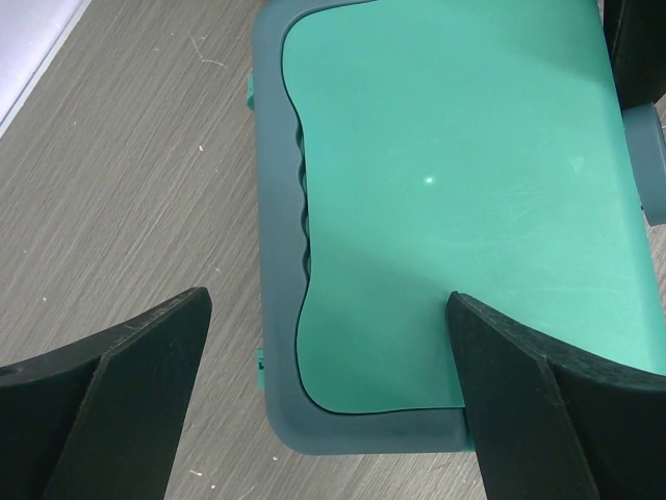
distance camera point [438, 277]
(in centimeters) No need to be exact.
Close to 15 cm.
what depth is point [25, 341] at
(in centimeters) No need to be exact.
The camera is 37 cm from point [25, 341].
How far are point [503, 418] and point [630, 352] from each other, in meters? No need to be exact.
approx 0.07 m
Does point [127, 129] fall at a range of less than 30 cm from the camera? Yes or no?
No.
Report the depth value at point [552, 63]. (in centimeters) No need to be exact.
Roughly 16 cm from the viewpoint.
